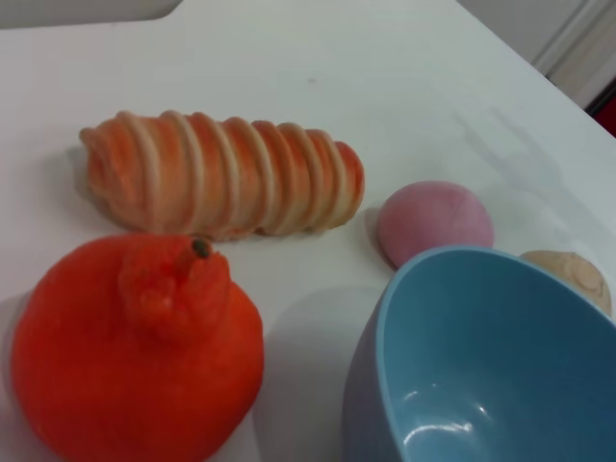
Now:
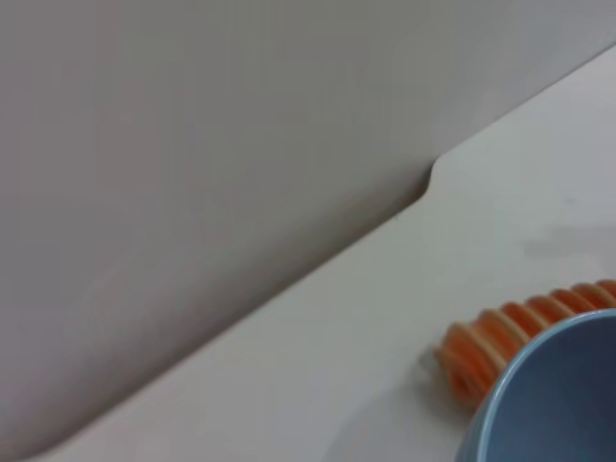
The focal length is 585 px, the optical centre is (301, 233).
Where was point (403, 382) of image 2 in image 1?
[38, 170]
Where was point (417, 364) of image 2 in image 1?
[66, 158]
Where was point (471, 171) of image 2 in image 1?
[225, 20]
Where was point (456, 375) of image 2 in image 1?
[98, 160]
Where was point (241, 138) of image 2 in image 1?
out of view
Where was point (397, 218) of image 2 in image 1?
[117, 25]
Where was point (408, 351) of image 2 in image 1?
[62, 144]
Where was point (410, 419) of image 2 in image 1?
[26, 206]
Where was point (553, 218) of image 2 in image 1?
[292, 88]
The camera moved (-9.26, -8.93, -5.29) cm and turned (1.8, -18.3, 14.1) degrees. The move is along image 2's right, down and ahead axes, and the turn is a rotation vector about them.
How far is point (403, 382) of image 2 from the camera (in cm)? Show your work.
In image 1: (38, 170)
Lens distortion: small
Corrected for the turn = (38, 170) rotated by (-1.8, 18.3, -14.1) degrees = (235, 232)
Parallax in x = 235 - 403 = -168 px
Pixels from centre = 235 - 301 = -66 px
Depth = (focal length * move right - pixels from centre * move ahead) / parallax = (585 * (-9.26) - (-66) * (-5.29)) / (-168) = (-5417.1 - 349.14) / (-168) = -5766.24 / (-168) = 34.3 cm
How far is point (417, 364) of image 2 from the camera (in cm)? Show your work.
In image 1: (66, 158)
Lens distortion: small
Corrected for the turn = (66, 158) rotated by (-1.8, 18.3, -14.1) degrees = (255, 214)
Parallax in x = 255 - 417 = -162 px
Pixels from centre = 255 - 301 = -46 px
Depth = (focal length * move right - pixels from centre * move ahead) / parallax = (585 * (-9.26) - (-46) * (-5.29)) / (-162) = (-5417.1 - 243.34) / (-162) = -5660.44 / (-162) = 34.9 cm
